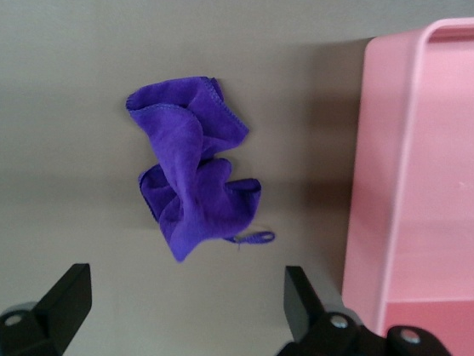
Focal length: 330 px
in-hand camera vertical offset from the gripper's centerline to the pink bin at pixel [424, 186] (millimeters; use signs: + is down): -5
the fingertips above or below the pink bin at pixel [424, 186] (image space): below
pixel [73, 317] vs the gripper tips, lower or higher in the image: lower
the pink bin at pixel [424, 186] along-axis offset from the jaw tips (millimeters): 175
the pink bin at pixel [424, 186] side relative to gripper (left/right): right
